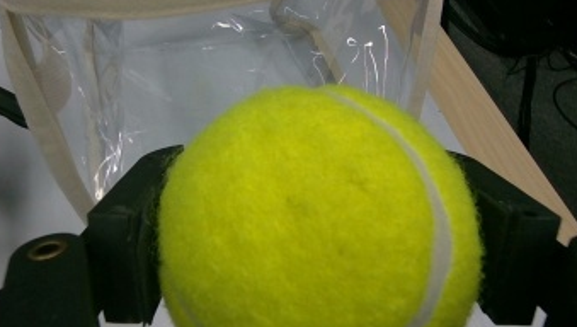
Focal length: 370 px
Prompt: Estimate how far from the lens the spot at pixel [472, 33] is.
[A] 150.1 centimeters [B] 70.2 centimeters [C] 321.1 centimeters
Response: A

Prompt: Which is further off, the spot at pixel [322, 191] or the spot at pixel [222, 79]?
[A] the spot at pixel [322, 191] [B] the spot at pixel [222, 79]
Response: B

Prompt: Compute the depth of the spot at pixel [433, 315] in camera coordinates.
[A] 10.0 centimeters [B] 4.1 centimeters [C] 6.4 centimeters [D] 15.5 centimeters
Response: C

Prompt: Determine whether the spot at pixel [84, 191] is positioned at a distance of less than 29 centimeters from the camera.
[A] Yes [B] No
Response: A

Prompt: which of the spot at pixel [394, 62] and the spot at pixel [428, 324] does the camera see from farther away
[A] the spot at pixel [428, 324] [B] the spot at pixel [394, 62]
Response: B

